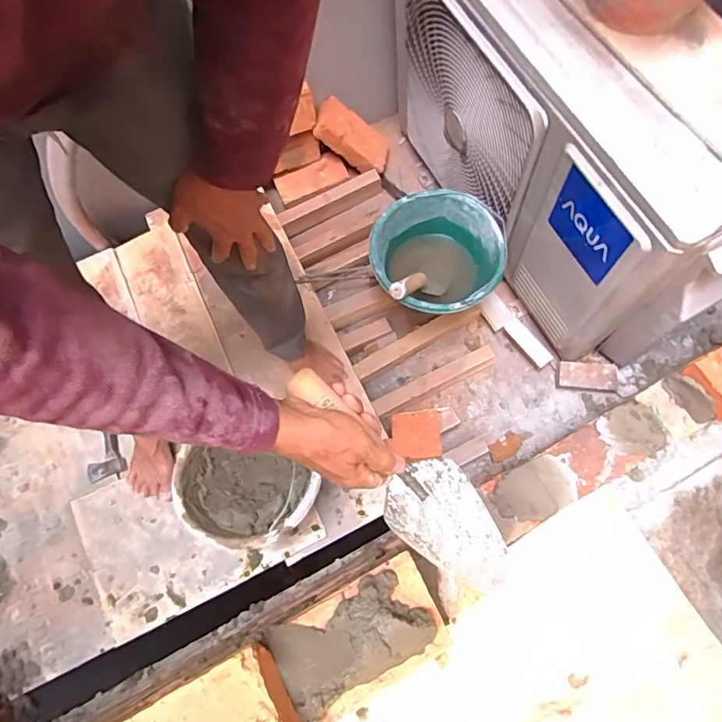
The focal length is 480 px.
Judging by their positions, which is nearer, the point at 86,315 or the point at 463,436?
the point at 86,315

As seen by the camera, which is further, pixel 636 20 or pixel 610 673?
pixel 610 673

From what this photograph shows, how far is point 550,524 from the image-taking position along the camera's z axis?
2.859 ft

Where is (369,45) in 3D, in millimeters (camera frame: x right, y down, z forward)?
(22, -686, 1059)

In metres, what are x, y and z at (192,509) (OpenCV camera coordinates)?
(-0.296, 0.264, 0.858)

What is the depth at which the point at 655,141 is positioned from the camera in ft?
2.077

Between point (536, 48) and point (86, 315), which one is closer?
point (86, 315)

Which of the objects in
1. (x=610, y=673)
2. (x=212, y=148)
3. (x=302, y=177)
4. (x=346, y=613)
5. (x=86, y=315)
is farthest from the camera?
(x=302, y=177)

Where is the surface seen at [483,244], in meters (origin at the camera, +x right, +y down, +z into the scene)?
(0.265, -0.250, 1.018)

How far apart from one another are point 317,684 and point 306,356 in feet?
2.277

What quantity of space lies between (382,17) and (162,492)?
1074 mm

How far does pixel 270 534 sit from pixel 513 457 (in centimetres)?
54.8

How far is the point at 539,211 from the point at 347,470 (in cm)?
66.5

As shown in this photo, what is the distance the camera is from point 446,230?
1.070 meters

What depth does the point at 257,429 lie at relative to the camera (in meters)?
0.369

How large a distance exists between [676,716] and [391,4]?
4.565 feet

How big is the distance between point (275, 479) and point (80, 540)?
0.418 metres

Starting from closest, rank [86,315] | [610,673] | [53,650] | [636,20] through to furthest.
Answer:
[86,315], [636,20], [610,673], [53,650]

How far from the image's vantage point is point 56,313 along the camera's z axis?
0.295 metres

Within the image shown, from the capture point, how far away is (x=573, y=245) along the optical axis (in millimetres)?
796

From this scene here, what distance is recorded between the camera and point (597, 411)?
3.532 feet

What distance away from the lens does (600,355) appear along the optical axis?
1076 mm

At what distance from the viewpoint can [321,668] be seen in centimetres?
43.7
